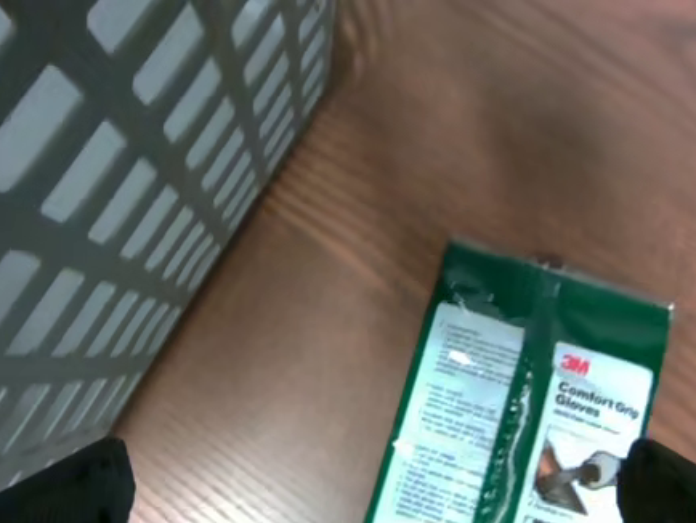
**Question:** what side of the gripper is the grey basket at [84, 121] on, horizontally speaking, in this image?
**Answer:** left

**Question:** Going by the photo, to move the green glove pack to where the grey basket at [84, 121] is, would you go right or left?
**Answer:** left

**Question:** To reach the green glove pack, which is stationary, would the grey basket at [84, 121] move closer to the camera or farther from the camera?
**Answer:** farther

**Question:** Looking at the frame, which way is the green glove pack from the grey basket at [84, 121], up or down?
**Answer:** down

